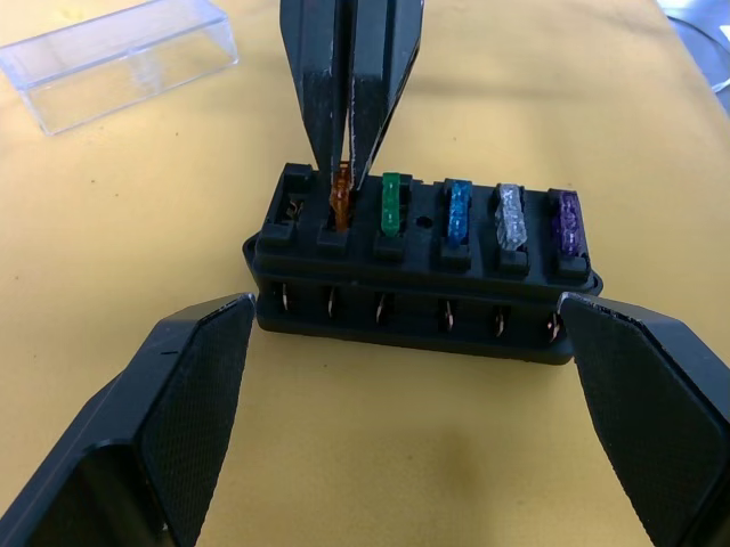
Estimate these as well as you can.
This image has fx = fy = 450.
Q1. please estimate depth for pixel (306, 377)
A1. 13.0 centimeters

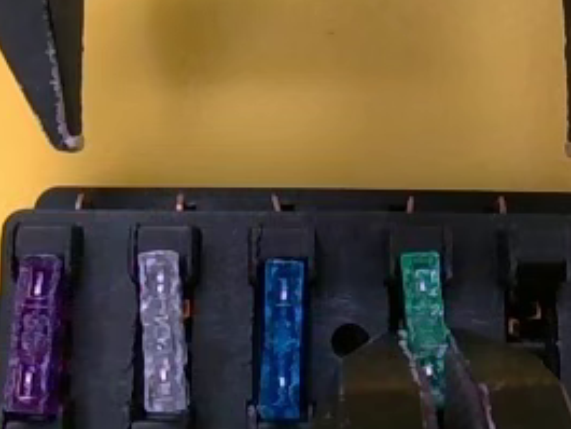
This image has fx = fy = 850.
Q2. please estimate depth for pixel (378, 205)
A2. 12.9 centimeters

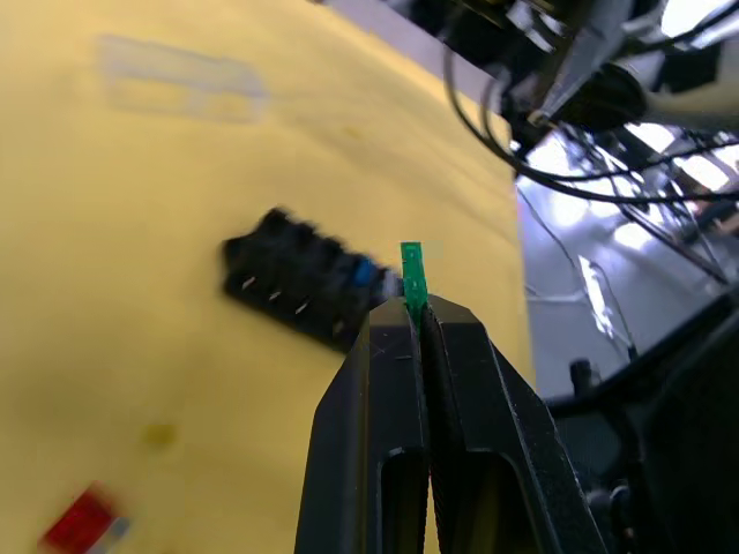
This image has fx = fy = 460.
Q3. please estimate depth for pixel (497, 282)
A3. 35.8 centimeters

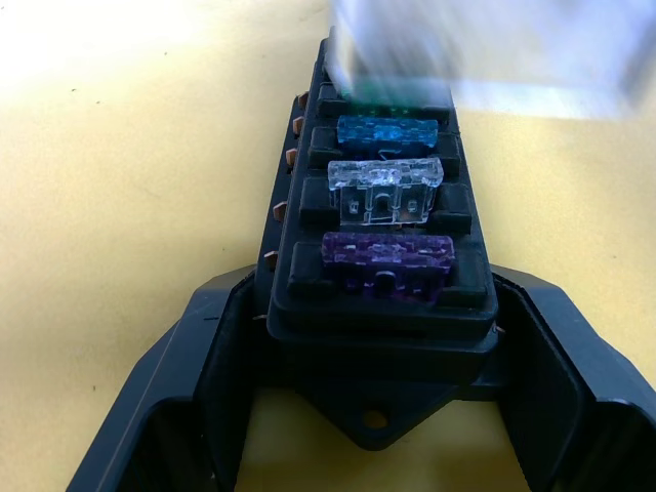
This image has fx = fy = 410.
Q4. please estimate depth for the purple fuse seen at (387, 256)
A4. 6.3 centimeters

